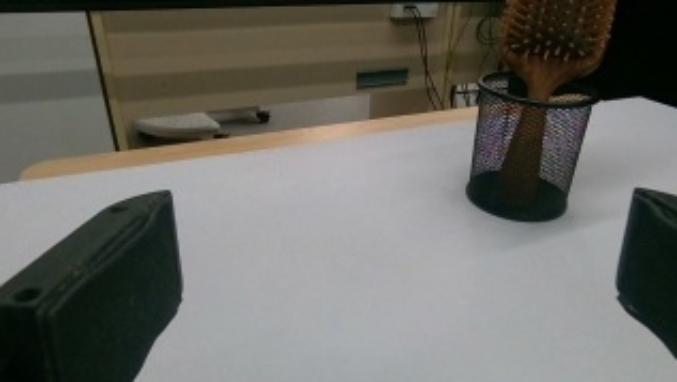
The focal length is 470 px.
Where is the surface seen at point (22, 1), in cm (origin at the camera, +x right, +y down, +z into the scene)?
(-62.1, -37.4, 90.9)

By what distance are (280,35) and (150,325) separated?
4.852 ft

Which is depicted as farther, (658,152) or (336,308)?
(658,152)

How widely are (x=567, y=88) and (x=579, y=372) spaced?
0.755 feet

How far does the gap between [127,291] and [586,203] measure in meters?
0.398

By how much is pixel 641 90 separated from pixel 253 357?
50.24 inches

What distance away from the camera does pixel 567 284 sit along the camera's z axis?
0.292m

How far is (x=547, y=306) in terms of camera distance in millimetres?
275

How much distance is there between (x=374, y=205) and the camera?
1.241 feet

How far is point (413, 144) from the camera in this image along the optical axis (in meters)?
0.497

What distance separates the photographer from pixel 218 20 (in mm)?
1365

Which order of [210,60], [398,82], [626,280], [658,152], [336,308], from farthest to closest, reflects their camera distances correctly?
[398,82]
[210,60]
[658,152]
[336,308]
[626,280]

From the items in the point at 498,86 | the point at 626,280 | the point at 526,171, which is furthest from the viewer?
the point at 498,86

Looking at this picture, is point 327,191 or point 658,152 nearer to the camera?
point 327,191

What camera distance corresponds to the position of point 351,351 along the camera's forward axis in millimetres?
244

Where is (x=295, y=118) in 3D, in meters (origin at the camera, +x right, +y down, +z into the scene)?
(-0.215, -0.367, 2.342)

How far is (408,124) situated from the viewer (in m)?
0.603

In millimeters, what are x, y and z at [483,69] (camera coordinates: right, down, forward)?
(571, -479, 1797)

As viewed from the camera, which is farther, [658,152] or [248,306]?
[658,152]

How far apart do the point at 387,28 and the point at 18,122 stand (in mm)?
1143

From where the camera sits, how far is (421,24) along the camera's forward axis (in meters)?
1.617

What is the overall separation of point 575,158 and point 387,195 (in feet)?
0.490

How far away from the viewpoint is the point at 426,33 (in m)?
1.637
